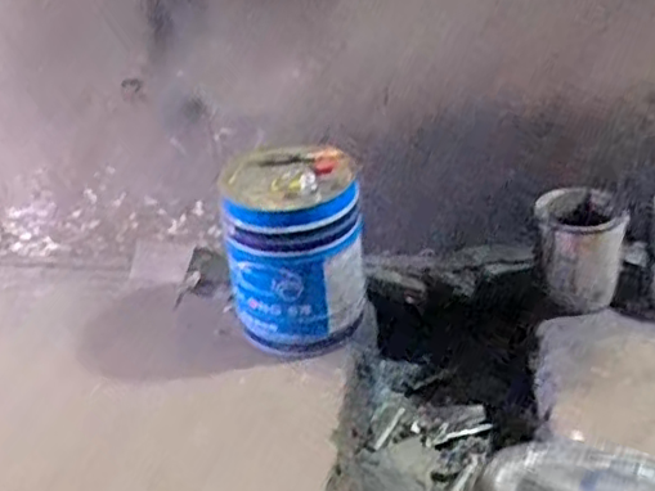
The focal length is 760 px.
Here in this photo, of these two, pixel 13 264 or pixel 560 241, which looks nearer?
pixel 560 241

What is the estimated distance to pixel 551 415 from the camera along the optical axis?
4.534 ft

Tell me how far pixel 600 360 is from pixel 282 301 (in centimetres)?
62.3

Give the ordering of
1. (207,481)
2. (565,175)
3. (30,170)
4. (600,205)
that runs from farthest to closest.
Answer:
(30,170) → (600,205) → (565,175) → (207,481)

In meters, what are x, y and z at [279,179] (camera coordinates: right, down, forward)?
(-0.093, -0.129, 1.479)

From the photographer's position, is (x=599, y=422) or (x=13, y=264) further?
(x=13, y=264)

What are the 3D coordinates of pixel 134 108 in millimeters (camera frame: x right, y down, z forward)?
(-453, -321, 1761)

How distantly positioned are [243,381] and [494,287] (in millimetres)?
610

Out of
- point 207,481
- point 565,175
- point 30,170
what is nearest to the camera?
point 207,481

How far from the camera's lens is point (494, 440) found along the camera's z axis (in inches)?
65.30

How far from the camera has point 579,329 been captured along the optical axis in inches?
61.44

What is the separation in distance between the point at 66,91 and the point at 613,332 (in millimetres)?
1317

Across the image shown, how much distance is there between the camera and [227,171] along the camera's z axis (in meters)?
1.617

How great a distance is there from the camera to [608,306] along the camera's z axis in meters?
1.603

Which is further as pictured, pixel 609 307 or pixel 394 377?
pixel 394 377

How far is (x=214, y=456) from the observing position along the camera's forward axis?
1.373m

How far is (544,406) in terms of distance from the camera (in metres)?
1.491

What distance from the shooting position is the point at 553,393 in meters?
1.452

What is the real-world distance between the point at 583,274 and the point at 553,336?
0.499 feet

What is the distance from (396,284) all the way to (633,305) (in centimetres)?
53.7

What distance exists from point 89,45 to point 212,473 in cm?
96.0

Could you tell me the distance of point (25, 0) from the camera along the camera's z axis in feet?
5.353

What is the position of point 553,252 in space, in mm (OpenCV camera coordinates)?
(467, 15, 1587)
